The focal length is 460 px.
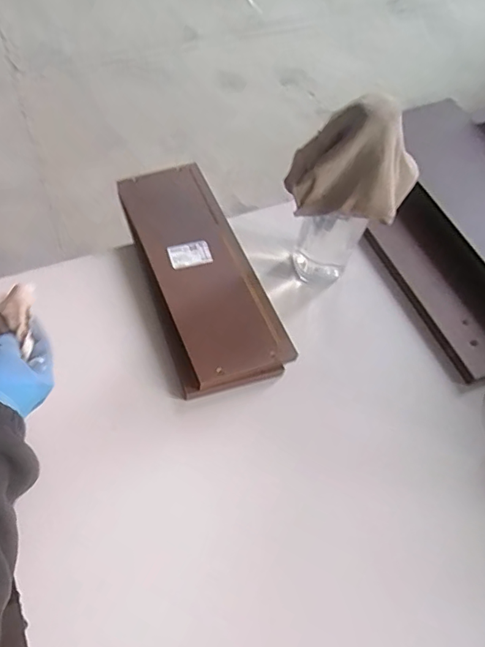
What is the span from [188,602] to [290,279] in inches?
20.24

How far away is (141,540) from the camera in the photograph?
0.64m

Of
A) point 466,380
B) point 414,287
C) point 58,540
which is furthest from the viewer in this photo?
point 414,287

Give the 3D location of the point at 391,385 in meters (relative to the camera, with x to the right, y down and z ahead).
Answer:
(0.204, 0.091, 0.671)

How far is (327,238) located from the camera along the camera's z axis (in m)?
0.75

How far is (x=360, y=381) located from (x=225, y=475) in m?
0.24

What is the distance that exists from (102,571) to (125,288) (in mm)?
431

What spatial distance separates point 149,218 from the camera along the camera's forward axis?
2.468 feet

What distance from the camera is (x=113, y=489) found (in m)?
0.65

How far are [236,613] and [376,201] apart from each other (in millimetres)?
576

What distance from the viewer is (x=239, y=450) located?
2.201ft

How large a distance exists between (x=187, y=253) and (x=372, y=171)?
0.867ft

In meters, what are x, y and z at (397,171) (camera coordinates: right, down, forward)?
(0.173, -0.168, 0.603)

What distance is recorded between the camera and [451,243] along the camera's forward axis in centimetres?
80.1

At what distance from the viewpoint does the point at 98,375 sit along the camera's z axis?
65.7 centimetres

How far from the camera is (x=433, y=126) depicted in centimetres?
98.8

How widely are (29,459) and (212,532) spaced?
37.4 centimetres

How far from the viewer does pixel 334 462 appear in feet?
2.11

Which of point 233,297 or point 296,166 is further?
point 233,297

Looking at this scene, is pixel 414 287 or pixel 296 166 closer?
pixel 296 166

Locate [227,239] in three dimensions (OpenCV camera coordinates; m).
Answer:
(-0.028, -0.125, 0.747)

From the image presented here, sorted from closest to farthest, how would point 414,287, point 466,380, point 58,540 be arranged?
point 58,540 → point 466,380 → point 414,287

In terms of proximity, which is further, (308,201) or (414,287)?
(414,287)
